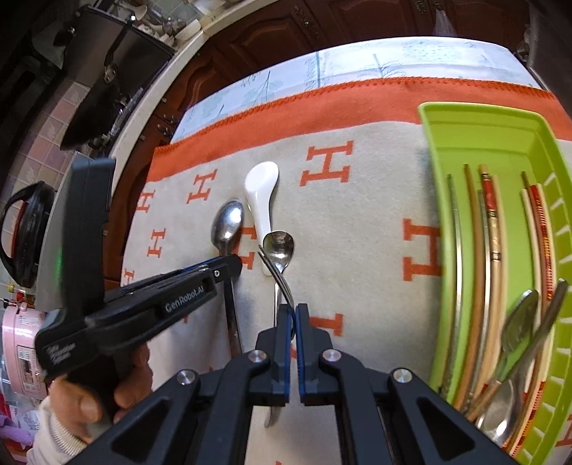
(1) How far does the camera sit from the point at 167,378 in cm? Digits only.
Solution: 21
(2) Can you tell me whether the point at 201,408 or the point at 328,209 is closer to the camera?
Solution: point at 201,408
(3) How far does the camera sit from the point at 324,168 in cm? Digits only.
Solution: 19
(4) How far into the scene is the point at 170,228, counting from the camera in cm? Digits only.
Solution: 29
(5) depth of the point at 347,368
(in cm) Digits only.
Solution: 7
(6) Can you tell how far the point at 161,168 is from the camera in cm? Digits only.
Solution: 37
